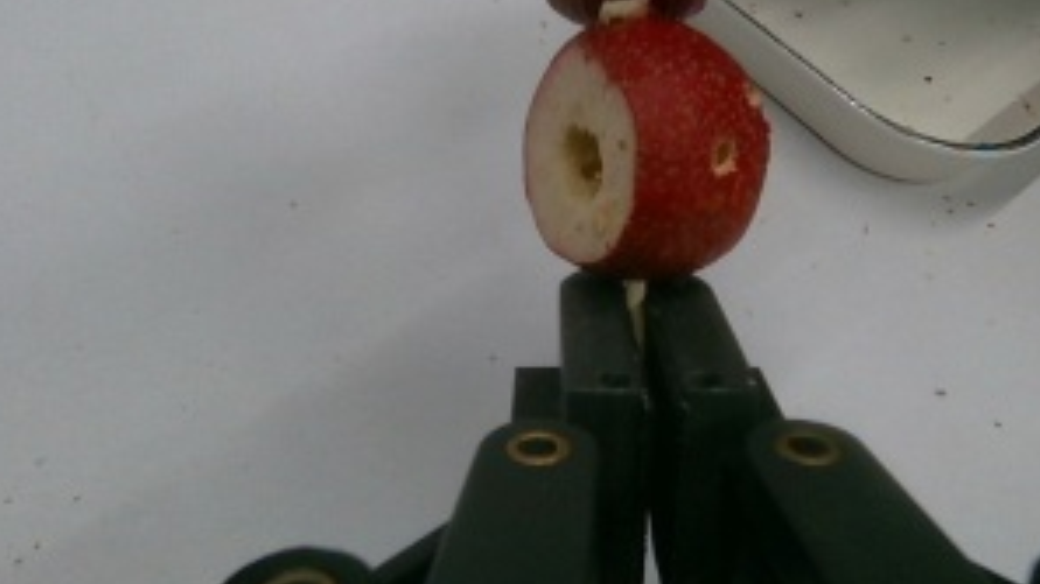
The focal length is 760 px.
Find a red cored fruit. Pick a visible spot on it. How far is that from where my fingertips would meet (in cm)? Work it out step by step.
Where the fingertips would meet: pixel (619, 326), depth ≈ 11.2 cm
Red cored fruit: pixel (646, 131), depth ≈ 7.0 cm
Forward = object depth - fingertip depth = 7.0 - 11.2 = -4.2 cm
Right of the fingertips ≈ -0.2 cm
Down from the fingertips ≈ -2.1 cm
Distance = sqrt(forward^2 + right^2 + down^2) = sqrt((-4.2)^2 + (-0.2)^2 + (-2.1)^2) = 4.7 cm
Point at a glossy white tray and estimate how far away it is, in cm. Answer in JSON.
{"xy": [950, 15], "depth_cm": 20.4}
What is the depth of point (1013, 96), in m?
0.19
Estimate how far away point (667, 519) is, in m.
0.07
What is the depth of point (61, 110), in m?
0.15
